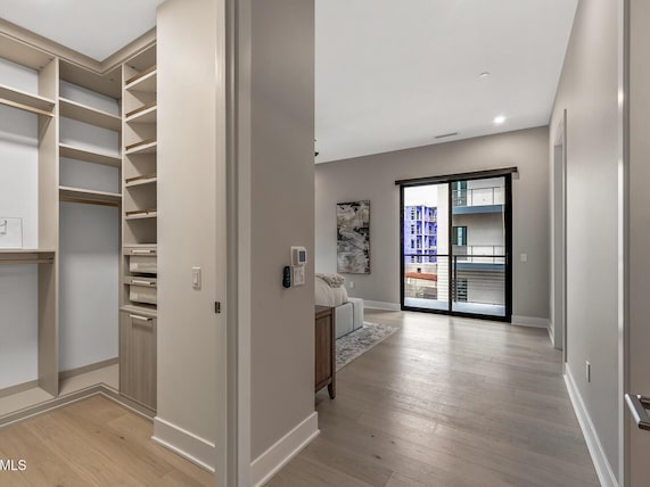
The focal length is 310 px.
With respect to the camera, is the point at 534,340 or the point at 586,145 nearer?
the point at 586,145

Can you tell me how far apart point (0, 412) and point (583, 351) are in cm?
402

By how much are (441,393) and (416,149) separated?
431 centimetres

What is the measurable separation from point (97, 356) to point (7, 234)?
53.1 inches

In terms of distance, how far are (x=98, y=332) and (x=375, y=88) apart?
12.6ft

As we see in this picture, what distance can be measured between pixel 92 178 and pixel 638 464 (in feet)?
13.3

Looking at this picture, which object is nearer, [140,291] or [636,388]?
[636,388]

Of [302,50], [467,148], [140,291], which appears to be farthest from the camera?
[467,148]

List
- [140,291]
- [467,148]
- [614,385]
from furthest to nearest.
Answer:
[467,148] → [140,291] → [614,385]

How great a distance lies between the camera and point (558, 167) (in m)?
3.88

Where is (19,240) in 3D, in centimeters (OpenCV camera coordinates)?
(-239, -2, 234)

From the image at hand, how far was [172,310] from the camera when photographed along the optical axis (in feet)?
6.21

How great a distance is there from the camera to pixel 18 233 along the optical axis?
2338 mm

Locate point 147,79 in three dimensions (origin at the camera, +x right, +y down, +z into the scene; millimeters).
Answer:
(-1309, -1211, 2250)

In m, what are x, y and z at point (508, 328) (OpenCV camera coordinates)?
(2.65, 1.23, 4.72)

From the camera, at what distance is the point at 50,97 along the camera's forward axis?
2397 millimetres

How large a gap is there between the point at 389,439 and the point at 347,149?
489 cm

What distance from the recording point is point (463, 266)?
558 cm

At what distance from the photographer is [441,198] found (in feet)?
19.0

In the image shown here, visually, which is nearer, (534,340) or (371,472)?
(371,472)

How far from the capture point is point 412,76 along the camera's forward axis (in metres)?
3.31

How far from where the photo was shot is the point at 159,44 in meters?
1.99

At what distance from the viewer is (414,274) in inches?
235
